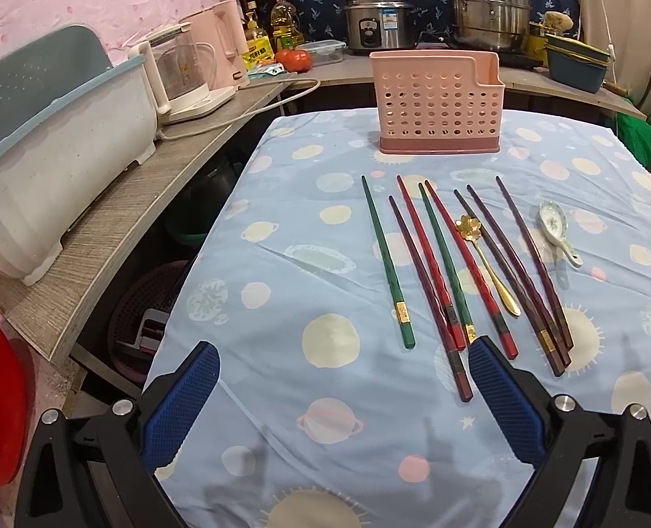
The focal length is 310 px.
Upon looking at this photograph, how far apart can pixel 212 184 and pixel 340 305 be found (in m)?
0.516

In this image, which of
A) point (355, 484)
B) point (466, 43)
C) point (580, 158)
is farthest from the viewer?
point (466, 43)

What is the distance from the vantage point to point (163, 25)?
0.614 m

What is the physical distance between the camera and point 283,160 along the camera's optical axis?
0.464 metres

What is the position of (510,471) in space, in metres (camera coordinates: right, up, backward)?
(0.117, -0.138, -0.137)

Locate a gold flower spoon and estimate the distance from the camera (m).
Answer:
(488,264), 0.255 m

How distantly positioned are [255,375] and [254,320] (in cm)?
5.4

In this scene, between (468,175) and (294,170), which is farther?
(294,170)

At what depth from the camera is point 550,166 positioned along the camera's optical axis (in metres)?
0.339

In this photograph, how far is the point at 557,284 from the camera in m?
0.221

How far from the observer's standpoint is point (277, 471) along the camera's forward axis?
172mm

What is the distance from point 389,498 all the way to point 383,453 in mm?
33

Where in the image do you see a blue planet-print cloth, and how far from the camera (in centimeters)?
(331,341), 23.5 centimeters

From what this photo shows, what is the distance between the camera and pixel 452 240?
28.4 cm

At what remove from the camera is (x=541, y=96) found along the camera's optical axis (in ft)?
2.043

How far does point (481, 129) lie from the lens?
0.368 metres

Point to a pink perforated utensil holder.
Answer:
(438,103)

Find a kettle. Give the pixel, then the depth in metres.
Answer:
(177, 73), 0.498 metres

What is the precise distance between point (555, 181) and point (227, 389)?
450 mm

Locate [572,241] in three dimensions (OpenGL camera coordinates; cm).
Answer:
(26.2, 2.1, -24.7)

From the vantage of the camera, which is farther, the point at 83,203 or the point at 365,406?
the point at 83,203

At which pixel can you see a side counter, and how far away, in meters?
(108, 207), 0.352 meters

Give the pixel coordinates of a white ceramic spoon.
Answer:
(558, 232)
